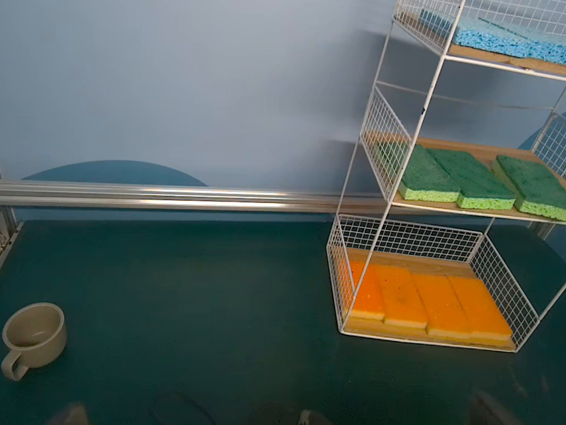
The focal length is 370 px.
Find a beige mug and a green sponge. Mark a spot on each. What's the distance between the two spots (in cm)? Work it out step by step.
Beige mug: at (35, 327), depth ≈ 45.5 cm
Green sponge: at (545, 200), depth ≈ 45.2 cm
Offset in the image plane ≈ 63.9 cm
Depth offset = 45.5 - 45.2 = 0.3 cm
Distance = √(offset in the image plane² + depth offset²) = √(63.9² + 0.3²) = 63.9 cm
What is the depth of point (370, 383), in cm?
50.6
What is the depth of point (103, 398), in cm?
43.9
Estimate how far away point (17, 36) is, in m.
0.53
